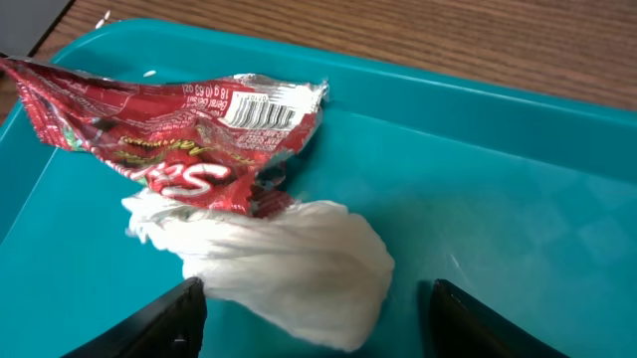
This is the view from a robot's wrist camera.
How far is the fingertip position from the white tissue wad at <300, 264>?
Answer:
1.1 centimeters
